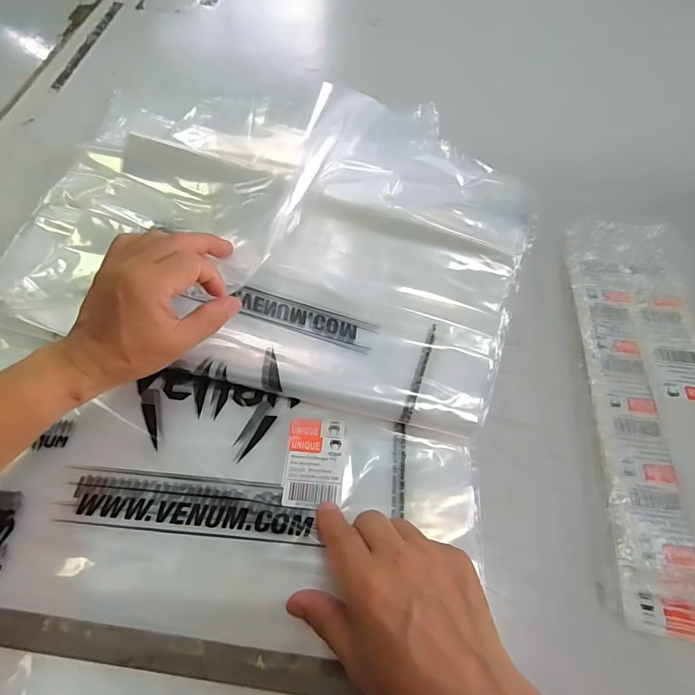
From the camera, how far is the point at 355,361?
375 mm

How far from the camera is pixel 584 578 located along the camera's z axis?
1.013 ft

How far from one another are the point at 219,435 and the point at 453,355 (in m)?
0.209

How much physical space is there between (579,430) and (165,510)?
0.331 meters

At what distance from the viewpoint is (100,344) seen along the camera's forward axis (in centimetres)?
30.9

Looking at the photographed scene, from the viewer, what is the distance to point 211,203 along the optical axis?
0.487m

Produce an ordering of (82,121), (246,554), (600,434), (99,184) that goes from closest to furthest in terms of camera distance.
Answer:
(246,554), (600,434), (99,184), (82,121)

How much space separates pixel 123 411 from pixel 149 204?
9.64 inches

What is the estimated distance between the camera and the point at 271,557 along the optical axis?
305mm

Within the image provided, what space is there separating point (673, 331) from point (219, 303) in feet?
1.334

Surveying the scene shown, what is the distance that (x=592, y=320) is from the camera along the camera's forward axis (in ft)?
1.351

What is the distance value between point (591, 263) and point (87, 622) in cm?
51.5

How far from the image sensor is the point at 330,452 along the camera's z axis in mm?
348

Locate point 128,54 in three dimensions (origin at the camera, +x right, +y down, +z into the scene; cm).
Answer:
(-31.3, -41.9, 62.2)

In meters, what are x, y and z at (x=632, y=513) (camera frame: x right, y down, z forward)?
(0.209, 0.121, 0.318)

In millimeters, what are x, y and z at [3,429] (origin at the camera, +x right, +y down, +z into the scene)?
(-217, 52, 275)

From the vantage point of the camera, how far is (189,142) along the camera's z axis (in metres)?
0.520

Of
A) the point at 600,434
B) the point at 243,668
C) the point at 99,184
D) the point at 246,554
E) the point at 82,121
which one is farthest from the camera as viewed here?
the point at 82,121

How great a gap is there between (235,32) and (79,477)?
27.25 inches

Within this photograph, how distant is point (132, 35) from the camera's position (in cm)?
64.0

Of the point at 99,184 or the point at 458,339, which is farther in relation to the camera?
the point at 99,184

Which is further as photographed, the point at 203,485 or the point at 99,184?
the point at 99,184

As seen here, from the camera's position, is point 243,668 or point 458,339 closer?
point 243,668
